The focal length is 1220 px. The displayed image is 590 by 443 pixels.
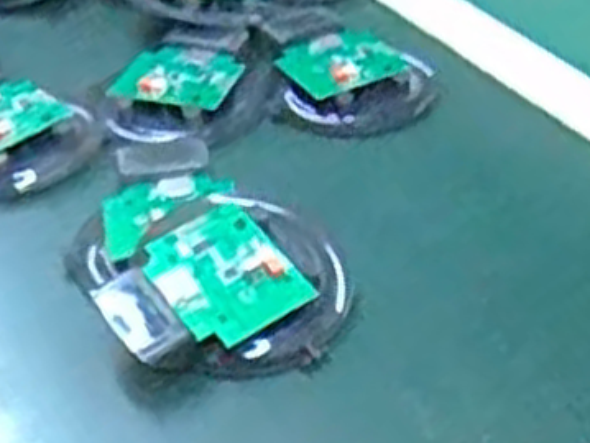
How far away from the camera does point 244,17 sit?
69.7 centimetres

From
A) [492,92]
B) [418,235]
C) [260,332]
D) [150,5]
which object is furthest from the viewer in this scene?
[150,5]

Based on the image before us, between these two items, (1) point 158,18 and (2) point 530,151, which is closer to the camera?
(2) point 530,151

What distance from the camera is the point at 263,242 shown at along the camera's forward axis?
20.28 inches

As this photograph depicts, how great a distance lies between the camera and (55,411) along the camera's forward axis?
19.19 inches

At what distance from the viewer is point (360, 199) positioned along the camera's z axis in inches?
22.92

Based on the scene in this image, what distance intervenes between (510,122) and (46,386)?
267 millimetres

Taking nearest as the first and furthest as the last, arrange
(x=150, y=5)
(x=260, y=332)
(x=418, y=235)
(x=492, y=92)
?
(x=260, y=332)
(x=418, y=235)
(x=492, y=92)
(x=150, y=5)

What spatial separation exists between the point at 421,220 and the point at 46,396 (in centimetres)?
18.7

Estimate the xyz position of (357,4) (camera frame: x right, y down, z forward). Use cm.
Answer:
(3.7, -13.0, 72.5)

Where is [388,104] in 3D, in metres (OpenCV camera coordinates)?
(0.049, -0.061, 0.638)

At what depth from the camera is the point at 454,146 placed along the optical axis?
608 millimetres

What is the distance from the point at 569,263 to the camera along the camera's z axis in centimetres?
54.1

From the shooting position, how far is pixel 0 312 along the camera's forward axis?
533 mm

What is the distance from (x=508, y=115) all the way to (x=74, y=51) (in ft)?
0.824

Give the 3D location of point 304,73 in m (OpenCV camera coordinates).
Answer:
(0.005, -0.079, 0.652)

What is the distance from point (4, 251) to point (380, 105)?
20.6 cm

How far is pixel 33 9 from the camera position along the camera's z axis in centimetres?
73.9

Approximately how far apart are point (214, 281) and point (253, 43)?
0.227 metres

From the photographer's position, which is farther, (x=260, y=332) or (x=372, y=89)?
(x=372, y=89)

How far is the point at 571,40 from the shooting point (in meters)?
1.080

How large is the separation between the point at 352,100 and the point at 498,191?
103 mm

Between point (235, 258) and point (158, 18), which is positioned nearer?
point (235, 258)
